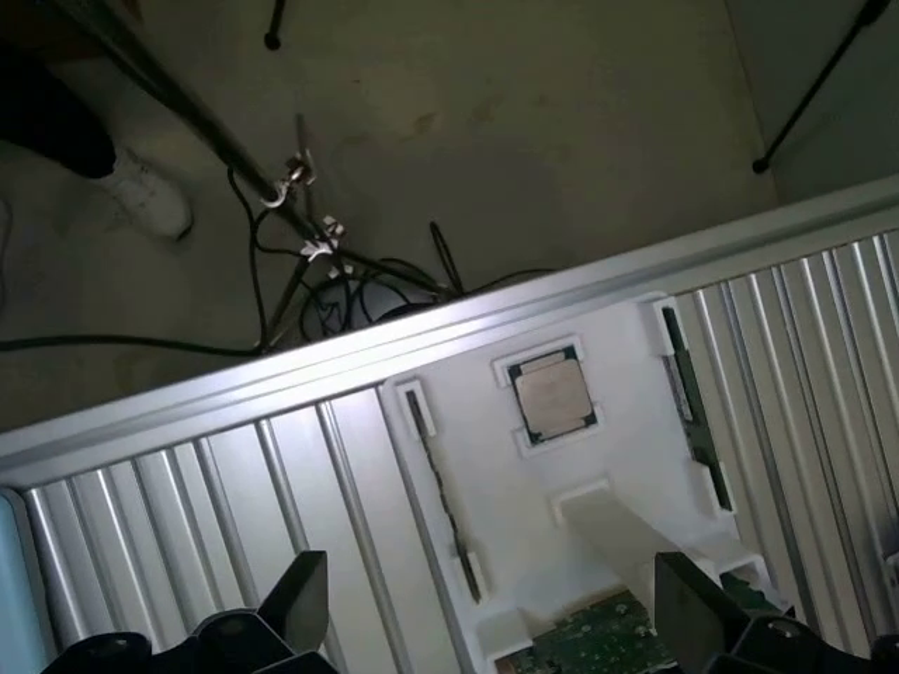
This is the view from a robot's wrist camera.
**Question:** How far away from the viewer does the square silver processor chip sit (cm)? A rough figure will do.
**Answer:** 34 centimetres

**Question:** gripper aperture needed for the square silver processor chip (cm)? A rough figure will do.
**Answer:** 4 centimetres

